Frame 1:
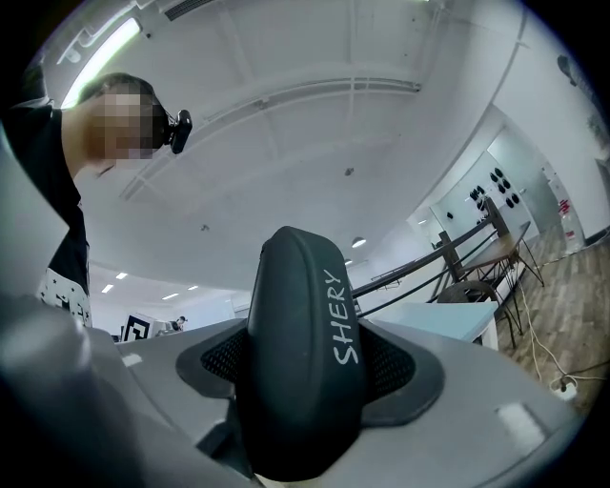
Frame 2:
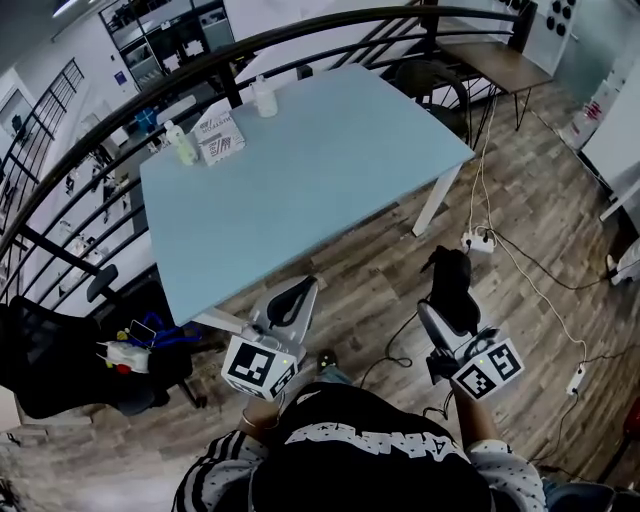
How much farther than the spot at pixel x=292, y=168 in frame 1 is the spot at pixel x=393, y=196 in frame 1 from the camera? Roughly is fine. around 0.9 metres
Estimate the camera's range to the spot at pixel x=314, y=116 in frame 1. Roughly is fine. around 2.0 metres
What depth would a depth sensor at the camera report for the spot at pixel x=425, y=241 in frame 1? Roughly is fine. around 3.7 metres
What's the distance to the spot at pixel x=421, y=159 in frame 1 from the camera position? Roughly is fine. around 2.4 metres
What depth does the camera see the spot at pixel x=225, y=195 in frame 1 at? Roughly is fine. around 2.8 metres
